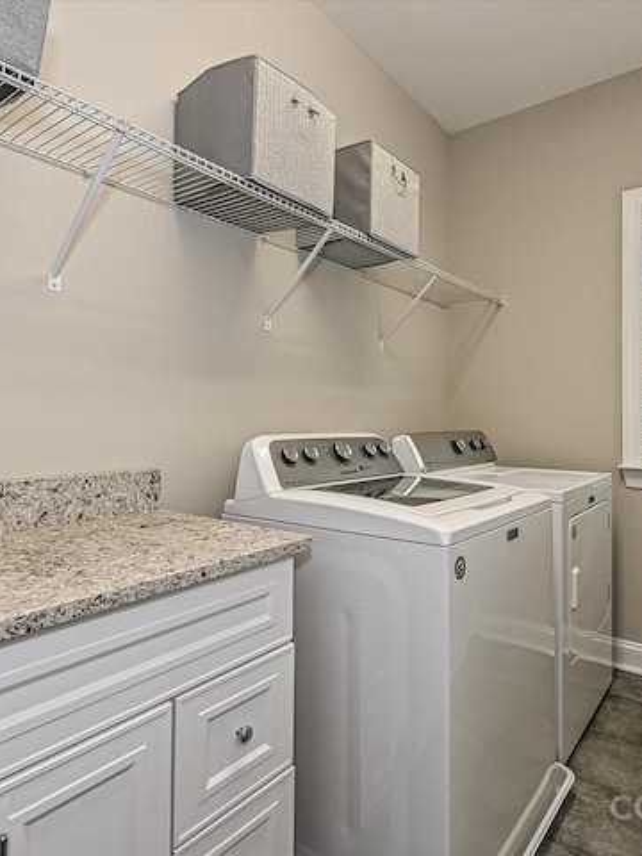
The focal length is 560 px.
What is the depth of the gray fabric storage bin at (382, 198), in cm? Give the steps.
Edges: (338, 148), (415, 256)
True span ≈ 44.1 cm
Span in the image = √((415 − 338)² + (256 − 148)²) = 133 px
Distance from the camera = focal length × true span / span in the image = 560 × 44.1 / 133 = 185.7 cm
